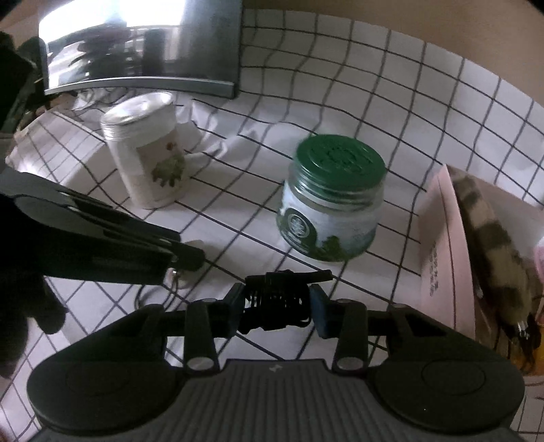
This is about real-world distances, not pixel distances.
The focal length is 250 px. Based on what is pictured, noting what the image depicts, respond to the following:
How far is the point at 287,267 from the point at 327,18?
0.305 meters

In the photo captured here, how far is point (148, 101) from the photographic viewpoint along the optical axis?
190 mm

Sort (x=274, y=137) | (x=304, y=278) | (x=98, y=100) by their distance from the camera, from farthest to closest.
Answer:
(x=98, y=100) → (x=274, y=137) → (x=304, y=278)

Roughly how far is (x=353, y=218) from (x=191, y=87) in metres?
0.215

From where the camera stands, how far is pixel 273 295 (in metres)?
0.136

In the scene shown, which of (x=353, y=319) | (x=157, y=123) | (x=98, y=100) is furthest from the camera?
(x=98, y=100)

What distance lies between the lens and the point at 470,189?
162 mm

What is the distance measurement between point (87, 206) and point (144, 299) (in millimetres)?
86

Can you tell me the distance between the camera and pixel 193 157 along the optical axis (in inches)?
11.23

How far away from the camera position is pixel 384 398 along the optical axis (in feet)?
0.141

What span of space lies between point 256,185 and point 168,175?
92 mm

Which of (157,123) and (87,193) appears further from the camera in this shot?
(87,193)

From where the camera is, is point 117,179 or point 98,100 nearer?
point 117,179

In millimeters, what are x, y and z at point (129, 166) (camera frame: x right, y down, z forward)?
(-136, -60, 198)

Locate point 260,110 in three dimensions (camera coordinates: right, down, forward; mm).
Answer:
(-22, -156, 299)

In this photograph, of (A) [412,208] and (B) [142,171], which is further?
(A) [412,208]

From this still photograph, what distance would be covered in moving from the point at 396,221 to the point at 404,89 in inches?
6.42

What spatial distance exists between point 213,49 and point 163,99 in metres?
0.070

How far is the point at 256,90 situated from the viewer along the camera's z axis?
0.979ft

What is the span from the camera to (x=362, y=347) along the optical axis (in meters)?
0.063

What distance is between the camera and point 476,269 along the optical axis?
14.9 centimetres

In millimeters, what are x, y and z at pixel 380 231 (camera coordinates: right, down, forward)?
(99, -1, 230)

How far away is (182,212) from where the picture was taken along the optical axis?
0.783ft
